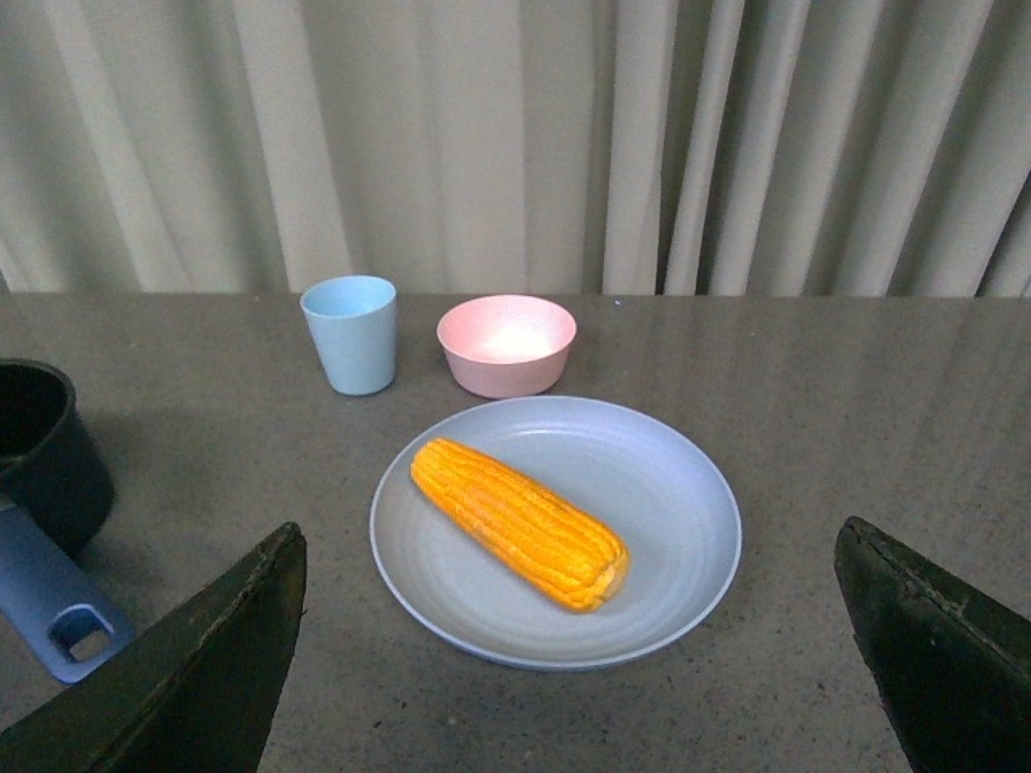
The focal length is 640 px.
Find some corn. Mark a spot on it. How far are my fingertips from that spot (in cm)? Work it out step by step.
Where the fingertips would meet: at (566, 538), depth ~ 10.0 cm
Corn: at (556, 546), depth ~ 35.1 cm
Forward = object depth - fingertip depth = 35.1 - 10.0 = 25.1 cm
Right of the fingertips ~ 1.4 cm
Down from the fingertips ~ 6.1 cm
Distance = sqrt(forward**2 + right**2 + down**2) = sqrt(25.1**2 + 1.4**2 + 6.1**2) = 25.9 cm
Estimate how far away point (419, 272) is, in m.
0.745
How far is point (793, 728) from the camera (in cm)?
31.1
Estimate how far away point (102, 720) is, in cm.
6.1
